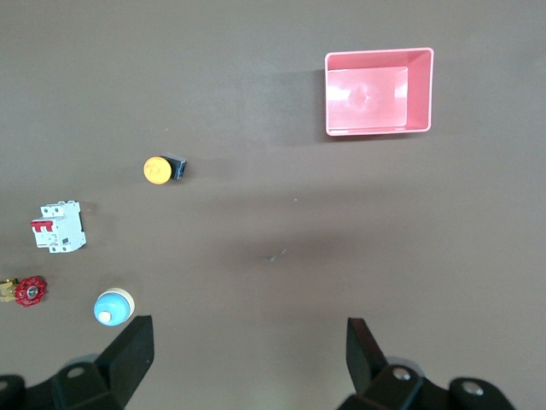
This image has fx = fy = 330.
The yellow cap at (158, 170), relative to the gripper: left side or right side?
Answer: Left
how far forward along the gripper's pointing direction is the yellow cap at (158, 170) relative to the finger tips
Answer: 12.4in
